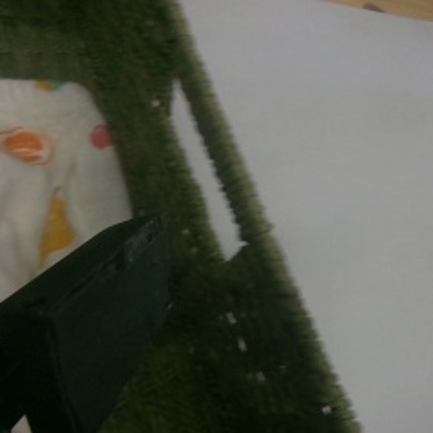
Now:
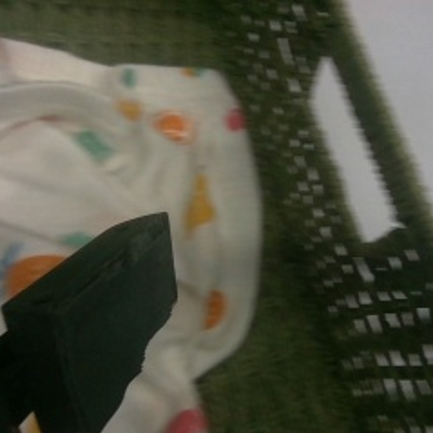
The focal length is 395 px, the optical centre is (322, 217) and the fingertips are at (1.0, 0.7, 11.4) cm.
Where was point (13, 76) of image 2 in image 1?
out of view
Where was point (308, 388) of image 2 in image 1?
[186, 415]
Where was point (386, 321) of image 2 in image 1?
[248, 341]
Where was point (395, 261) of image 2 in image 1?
[246, 281]
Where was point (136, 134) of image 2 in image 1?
out of view
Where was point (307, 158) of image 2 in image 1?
[171, 176]
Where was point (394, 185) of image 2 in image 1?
[235, 204]
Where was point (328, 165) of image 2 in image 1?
[190, 184]
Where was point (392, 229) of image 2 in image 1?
[240, 248]
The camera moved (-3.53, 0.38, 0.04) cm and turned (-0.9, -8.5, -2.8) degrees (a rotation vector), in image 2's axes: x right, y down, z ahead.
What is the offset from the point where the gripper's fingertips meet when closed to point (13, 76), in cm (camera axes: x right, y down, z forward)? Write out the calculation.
In image 1: out of view, so can't triangulate
Depth ≈ 17.6 cm
Right of the camera ≈ -14.0 cm
Down from the camera ≈ -6.4 cm
From the fingertips = (right, down, depth) - fingertips = (-14.0, -6.4, 17.6) - (1.0, 0.7, 11.4) = (-15.0, -7.1, 6.2) cm
Is that point where the fingertips would close? no
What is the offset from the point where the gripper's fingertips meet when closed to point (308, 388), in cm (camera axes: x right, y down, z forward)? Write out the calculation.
In image 1: (186, 415)
Lens distortion: small
With the camera's turn undone = (186, 415) rotated by (0.9, 8.5, 2.8) degrees = (241, 394)
Shift in x = 241 - 308 = -67 px
Pixels from centre = 241 - 322 = -81 px
Depth = (focal length * move right - pixels from centre * move ahead) / shift = (395 * (-3.53) - (-81) * 0.04) / (-67) = (-1394.35 - (-3.24)) / (-67) = -1391.11 / (-67) = 20.8 cm
Right of the camera = (x - centre x) * depth / focal length = (308 - 322) * 20.8 / 395 = -0.7 cm
Down from the camera = (y - centre y) * depth / focal length = (388 - 217) * 20.8 / 395 = 9.0 cm
From the fingertips = (right, down, depth) - fingertips = (-0.7, 9.0, 20.8) - (1.0, 0.7, 11.4) = (-1.7, 8.3, 9.4) cm
Is that point where the fingertips would close? no
